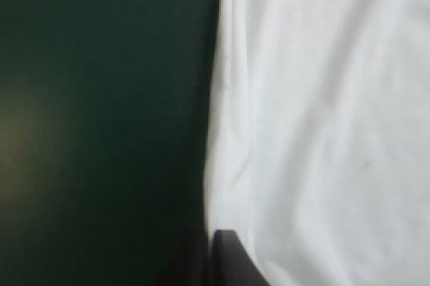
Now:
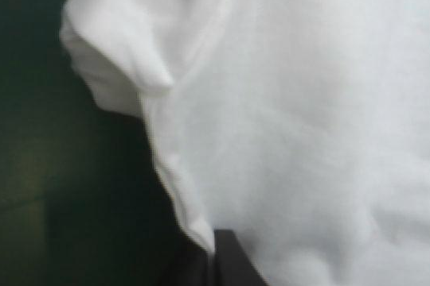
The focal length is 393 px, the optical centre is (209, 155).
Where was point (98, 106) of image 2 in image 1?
out of view
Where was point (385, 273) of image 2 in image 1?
out of view
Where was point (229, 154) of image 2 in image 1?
out of view
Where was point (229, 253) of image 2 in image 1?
on the gripper
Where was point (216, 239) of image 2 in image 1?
on the gripper
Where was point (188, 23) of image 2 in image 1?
out of view
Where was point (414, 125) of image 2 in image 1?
out of view
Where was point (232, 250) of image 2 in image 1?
on the gripper
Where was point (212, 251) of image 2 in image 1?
on the gripper
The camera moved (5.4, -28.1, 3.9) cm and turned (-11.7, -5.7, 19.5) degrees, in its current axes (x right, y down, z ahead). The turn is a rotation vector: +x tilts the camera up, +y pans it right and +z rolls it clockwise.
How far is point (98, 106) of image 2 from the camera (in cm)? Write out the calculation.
In image 1: out of view, so can't triangulate
Estimated depth ≈ 11.9 cm
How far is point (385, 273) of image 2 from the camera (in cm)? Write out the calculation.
In image 1: out of view, so can't triangulate
Estimated depth ≈ 13.5 cm
